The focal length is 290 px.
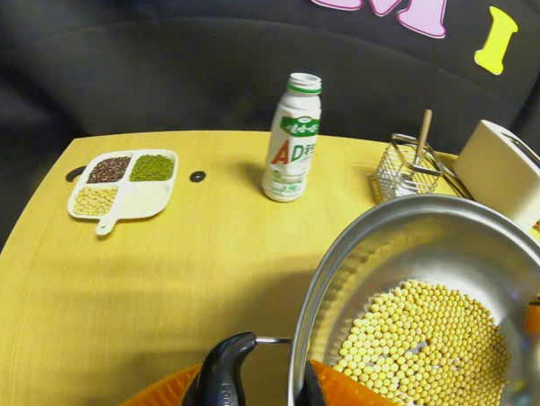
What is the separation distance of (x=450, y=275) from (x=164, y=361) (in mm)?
293

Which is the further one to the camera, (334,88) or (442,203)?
(334,88)

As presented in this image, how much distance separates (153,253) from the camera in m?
0.32

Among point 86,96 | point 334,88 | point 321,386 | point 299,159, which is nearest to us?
point 321,386

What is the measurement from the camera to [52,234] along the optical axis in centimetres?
31.3

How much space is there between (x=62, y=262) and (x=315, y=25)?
2.142 feet

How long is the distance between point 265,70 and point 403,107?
14.73 inches

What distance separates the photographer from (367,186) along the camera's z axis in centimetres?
48.1

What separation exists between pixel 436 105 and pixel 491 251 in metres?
0.64

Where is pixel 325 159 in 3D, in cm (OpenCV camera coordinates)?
(10.7, -9.6, 53.1)

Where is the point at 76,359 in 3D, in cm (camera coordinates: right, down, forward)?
(-19.8, 17.5, 19.8)

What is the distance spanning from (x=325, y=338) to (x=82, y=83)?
624 millimetres

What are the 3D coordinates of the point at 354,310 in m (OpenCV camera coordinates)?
(0.065, 0.089, 0.192)

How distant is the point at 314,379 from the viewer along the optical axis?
101 millimetres

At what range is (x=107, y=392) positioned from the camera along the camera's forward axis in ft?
0.59

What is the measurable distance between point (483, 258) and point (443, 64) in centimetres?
65.3

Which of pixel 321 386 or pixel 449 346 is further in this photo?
pixel 449 346

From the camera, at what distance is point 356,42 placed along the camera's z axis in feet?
1.70

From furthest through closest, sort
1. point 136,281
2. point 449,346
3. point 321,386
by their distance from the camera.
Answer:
point 136,281
point 449,346
point 321,386

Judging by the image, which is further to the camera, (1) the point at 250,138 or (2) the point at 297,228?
(1) the point at 250,138

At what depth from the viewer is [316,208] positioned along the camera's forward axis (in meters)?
0.42

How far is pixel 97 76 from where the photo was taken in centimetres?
44.1

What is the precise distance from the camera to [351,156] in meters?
0.55
